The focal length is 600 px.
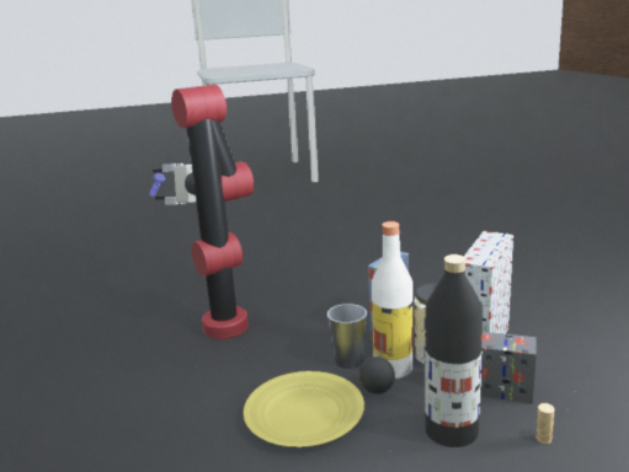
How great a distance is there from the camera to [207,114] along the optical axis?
3.908 feet

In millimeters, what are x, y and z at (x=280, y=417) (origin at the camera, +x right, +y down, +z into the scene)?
(-61, 318, 1073)

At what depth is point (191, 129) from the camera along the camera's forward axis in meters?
1.205

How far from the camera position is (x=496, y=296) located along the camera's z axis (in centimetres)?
116.3

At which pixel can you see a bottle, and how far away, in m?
[393, 305], 1.113 m

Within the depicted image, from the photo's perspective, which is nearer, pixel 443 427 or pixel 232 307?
pixel 443 427

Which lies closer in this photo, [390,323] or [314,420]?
[314,420]

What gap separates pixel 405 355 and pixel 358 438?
205 millimetres

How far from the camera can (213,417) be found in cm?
109.1

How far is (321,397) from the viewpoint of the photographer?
111.8 cm

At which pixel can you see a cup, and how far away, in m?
[347, 333], 1.169 m

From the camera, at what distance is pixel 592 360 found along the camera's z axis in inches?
46.48

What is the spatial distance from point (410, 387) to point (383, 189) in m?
1.305

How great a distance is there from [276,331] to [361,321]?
0.269m

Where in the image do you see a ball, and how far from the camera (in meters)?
[377, 375], 1.090 meters

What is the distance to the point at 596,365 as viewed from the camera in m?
1.164

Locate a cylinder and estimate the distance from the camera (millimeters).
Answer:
(544, 423), 958 millimeters

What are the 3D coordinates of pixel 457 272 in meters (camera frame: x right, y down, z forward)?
(0.213, 0.054, 0.901)

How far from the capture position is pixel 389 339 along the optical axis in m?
1.139

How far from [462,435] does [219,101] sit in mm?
759

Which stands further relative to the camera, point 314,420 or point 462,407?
point 314,420
